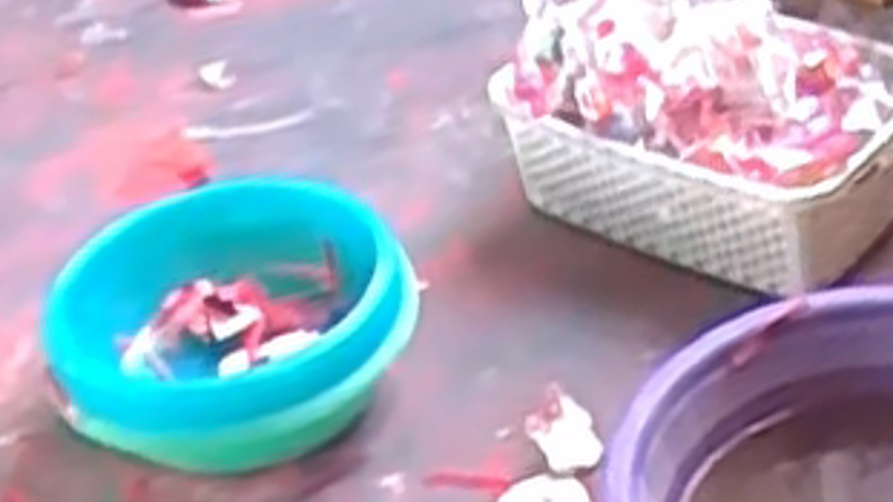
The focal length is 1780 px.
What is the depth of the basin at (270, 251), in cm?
117.6
